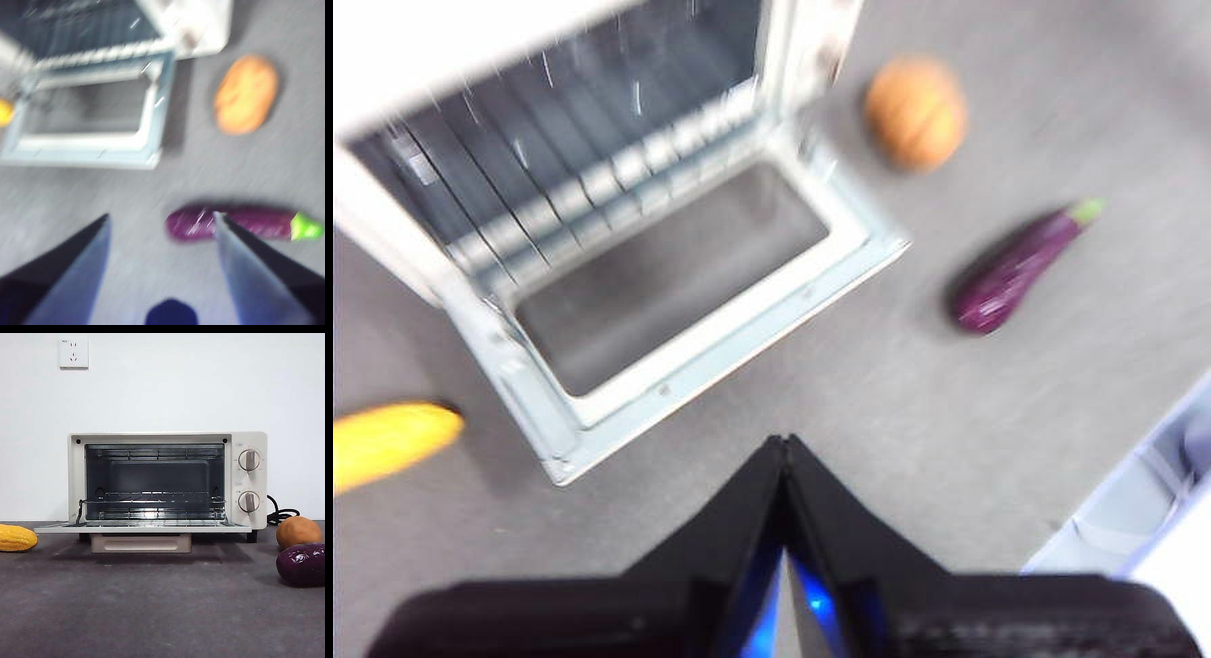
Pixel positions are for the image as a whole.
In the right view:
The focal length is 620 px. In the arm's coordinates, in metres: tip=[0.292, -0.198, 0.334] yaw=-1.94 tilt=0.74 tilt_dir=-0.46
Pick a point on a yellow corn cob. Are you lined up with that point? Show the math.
Yellow corn cob: pixel (388, 442)
Going straight down, the gripper lands at: (745, 548)
Offset right in the picture ≈ -0.225 m
Offset up in the picture ≈ 0.062 m
Picture right, in the arm's axes = (cos(yaw), sin(yaw)) = (cos(-1.94), sin(-1.94)) = (-0.361, -0.933)
Picture up, in the arm's axes = (-sin(yaw), cos(yaw)) = (0.933, -0.361)
Move = offset right × picture right + offset up × picture up = -0.225 × (-0.361, -0.933) + 0.062 × (0.933, -0.361) = (0.139, 0.188) m
Goal = tip + move = (0.292, -0.198) + (0.139, 0.188) = (0.431, -0.010) m
Length of the move = √(0.139² + 0.188²) = 0.234 m
Lined up (within 0.02 m)? 0.234 ≥ 0.02, so no
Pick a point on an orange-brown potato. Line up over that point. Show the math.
Orange-brown potato: pixel (916, 113)
Going straight down, the gripper lands at: (745, 548)
Offset right in the picture ≈ 0.125 m
Offset up in the picture ≈ 0.317 m
Picture right, in the arm's axes = (cos(yaw), sin(yaw)) = (cos(-1.94), sin(-1.94)) = (-0.361, -0.933)
Picture up, in the arm's axes = (-sin(yaw), cos(yaw)) = (0.933, -0.361)
Move = offset right × picture right + offset up × picture up = 0.125 × (-0.361, -0.933) + 0.317 × (0.933, -0.361) = (0.251, -0.231) m
Goal = tip + move = (0.292, -0.198) + (0.251, -0.231) = (0.543, -0.429) m
Length of the move = √(0.251² + (-0.231)²) = 0.341 m
Lined up to begin with (within 0.02 m)? 0.341 ≥ 0.02, so no
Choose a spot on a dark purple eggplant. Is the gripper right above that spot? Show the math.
Dark purple eggplant: pixel (1019, 265)
Going straight down, the gripper lands at: (745, 548)
Offset right in the picture ≈ 0.206 m
Offset up in the picture ≈ 0.204 m
Picture right, in the arm's axes = (cos(yaw), sin(yaw)) = (cos(-1.94), sin(-1.94)) = (-0.361, -0.933)
Picture up, in the arm's axes = (-sin(yaw), cos(yaw)) = (0.933, -0.361)
Move = offset right × picture right + offset up × picture up = 0.206 × (-0.361, -0.933) + 0.204 × (0.933, -0.361) = (0.116, -0.266) m
Goal = tip + move = (0.292, -0.198) + (0.116, -0.266) = (0.408, -0.464) m
Length of the move = √(0.116² + (-0.266)²) = 0.290 m
Lined up (within 0.02 m)? 0.290 ≥ 0.02, so no
